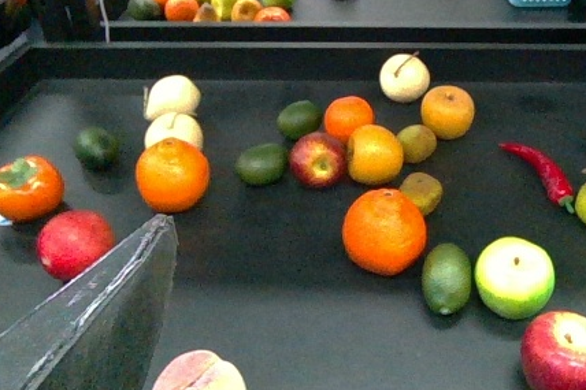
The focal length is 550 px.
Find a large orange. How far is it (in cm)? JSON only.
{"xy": [384, 225], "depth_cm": 61.7}
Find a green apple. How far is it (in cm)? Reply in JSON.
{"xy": [515, 275], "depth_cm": 58.0}
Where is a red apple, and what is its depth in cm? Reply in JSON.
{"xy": [566, 355], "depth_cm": 48.6}
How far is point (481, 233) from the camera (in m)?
0.70
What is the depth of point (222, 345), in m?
0.57
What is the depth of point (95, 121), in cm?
95.3
